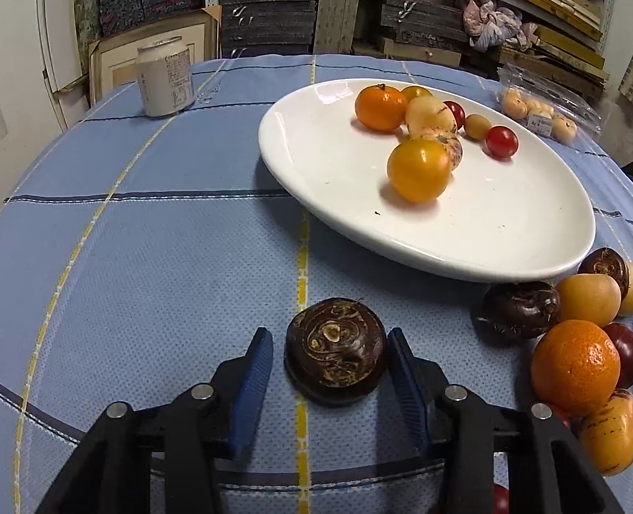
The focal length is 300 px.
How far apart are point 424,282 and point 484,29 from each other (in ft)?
4.245

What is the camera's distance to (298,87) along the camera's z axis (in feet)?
1.102

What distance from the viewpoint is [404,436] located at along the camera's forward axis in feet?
0.335

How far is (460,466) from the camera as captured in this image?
0.049 m

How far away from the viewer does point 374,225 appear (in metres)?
0.162

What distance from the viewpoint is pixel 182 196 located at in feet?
0.629

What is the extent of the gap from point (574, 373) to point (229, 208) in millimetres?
205

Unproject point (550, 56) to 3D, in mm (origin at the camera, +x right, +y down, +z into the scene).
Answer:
(1031, -909, 792)

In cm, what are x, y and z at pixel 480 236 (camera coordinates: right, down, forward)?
(9.9, -1.3, 16.3)

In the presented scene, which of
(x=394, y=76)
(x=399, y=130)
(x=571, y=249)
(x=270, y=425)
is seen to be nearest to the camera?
(x=270, y=425)

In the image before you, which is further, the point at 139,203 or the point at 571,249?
the point at 139,203

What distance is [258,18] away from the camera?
0.920m

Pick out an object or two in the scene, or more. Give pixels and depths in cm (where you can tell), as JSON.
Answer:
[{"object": "mandarin", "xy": [380, 108], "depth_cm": 22.0}, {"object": "white oval plate", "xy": [329, 157], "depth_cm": 21.0}, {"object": "white can", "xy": [166, 76], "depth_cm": 25.2}, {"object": "single water chestnut", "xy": [336, 352]}, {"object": "yellow-orange tomato", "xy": [419, 170], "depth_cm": 15.3}, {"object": "blue checked tablecloth", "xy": [134, 269], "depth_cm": 15.1}]

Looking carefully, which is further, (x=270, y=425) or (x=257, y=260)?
(x=257, y=260)

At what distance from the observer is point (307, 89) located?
23.2 centimetres

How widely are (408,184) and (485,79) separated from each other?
0.515 metres

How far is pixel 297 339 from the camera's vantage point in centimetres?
11.1

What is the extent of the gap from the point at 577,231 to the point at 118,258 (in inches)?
11.64
